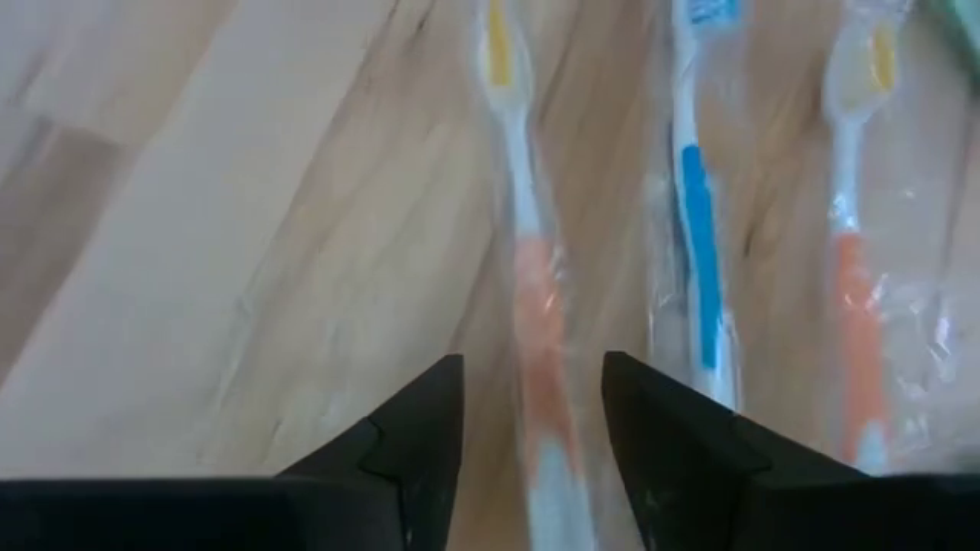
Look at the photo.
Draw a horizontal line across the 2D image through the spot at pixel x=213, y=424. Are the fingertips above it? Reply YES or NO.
YES
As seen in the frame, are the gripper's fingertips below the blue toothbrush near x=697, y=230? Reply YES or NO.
YES
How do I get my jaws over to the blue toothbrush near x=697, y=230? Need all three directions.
Right: 4.4 cm, up: 2.3 cm, forward: 3.3 cm
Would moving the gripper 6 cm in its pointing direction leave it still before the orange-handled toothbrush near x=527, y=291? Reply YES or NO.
NO
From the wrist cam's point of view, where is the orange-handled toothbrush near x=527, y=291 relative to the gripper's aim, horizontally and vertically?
Left: 0.1 cm, up: 0.8 cm
